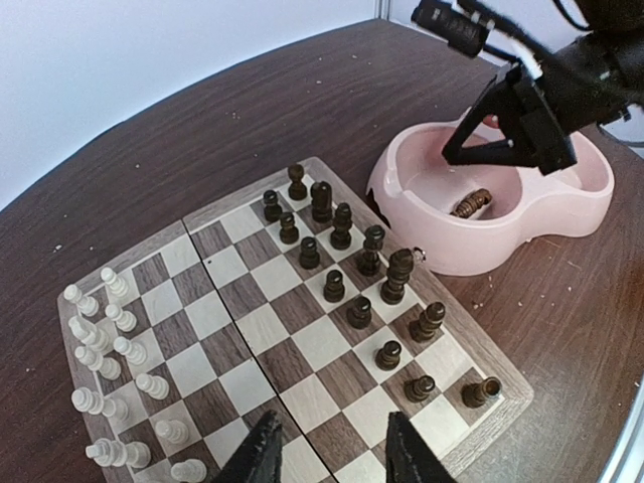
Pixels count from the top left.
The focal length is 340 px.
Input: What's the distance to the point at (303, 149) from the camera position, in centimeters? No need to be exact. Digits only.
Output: 37
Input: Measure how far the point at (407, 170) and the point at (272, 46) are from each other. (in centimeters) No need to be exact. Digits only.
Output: 43
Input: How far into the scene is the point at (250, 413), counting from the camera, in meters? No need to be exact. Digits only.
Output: 0.20
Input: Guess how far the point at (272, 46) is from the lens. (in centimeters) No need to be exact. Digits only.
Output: 56
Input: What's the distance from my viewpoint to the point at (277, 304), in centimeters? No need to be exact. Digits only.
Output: 24
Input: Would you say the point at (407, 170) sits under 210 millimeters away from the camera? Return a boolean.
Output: false
